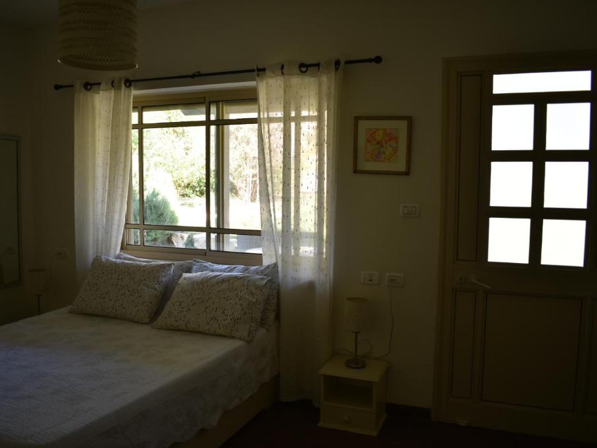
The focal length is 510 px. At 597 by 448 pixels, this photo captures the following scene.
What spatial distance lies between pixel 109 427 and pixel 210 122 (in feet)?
7.93

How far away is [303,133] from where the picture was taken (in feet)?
10.8

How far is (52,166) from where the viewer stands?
4287mm

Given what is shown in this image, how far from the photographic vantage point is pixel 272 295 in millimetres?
3307

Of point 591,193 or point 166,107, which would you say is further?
point 166,107

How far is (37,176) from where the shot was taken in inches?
171

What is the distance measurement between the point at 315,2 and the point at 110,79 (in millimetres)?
1689

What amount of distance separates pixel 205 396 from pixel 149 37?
270 cm

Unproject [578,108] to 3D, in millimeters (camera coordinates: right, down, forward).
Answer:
(1547, -638, 2889)

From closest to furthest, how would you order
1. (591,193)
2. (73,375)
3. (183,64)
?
(73,375) → (591,193) → (183,64)

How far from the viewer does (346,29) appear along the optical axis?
3291 mm

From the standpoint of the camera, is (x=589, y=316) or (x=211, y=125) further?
(x=211, y=125)

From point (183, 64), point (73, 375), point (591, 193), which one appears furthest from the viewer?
point (183, 64)

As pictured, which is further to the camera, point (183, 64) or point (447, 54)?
point (183, 64)

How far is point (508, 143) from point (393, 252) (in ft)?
3.05

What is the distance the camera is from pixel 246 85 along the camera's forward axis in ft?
12.0

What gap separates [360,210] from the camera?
10.9ft

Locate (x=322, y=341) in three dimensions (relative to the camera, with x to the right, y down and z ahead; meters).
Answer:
(0.16, 0.76, 3.33)

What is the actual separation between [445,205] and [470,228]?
201 mm

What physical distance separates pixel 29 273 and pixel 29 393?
226cm

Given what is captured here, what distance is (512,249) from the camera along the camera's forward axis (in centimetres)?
303

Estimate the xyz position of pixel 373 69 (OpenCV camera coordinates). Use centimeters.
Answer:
(47, -97, 325)

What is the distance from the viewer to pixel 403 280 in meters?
3.26
